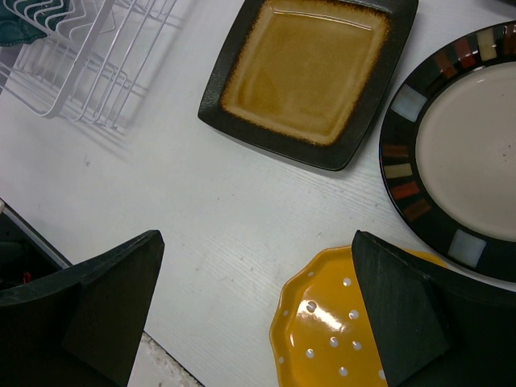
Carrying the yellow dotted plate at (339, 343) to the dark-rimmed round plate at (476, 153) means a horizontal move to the right in the frame.
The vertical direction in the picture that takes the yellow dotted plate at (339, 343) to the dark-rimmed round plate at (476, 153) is up.
